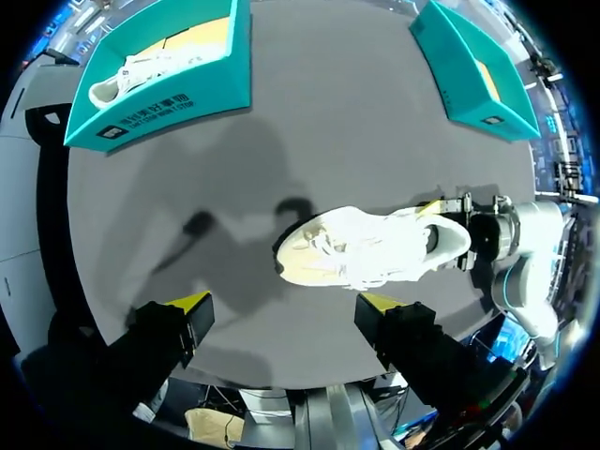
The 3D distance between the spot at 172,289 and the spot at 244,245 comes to 18.5 cm.
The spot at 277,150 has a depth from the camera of 29.7 cm.
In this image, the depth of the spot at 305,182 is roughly 30.4 cm.
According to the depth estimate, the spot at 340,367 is 35.5 cm from the camera.
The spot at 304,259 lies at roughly 25.5 cm from the camera.
